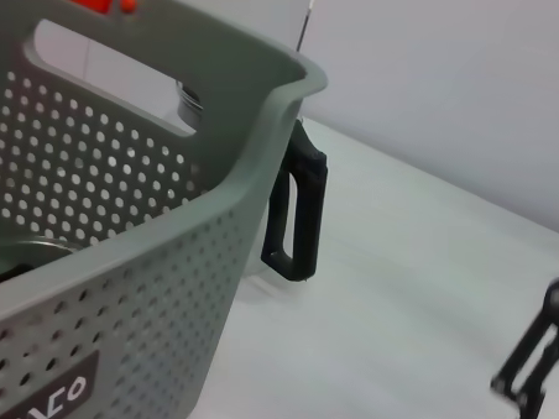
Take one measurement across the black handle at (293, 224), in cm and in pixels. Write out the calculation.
True span ≈ 10.3 cm
Edges: (287, 279), (305, 132)
Span in the image = √((305 − 287)² + (279 − 132)²) = 148 px
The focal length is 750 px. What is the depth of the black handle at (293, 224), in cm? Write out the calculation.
Depth = focal length × true span / span in the image = 750 × 10.3 / 148 = 52.2 cm
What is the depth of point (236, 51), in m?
0.364
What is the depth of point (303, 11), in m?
0.910
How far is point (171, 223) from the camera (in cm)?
24.9
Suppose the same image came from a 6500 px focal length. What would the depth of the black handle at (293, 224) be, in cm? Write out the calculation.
Depth = focal length × true span / span in the image = 6500 × 10.3 / 148 = 452.4 cm
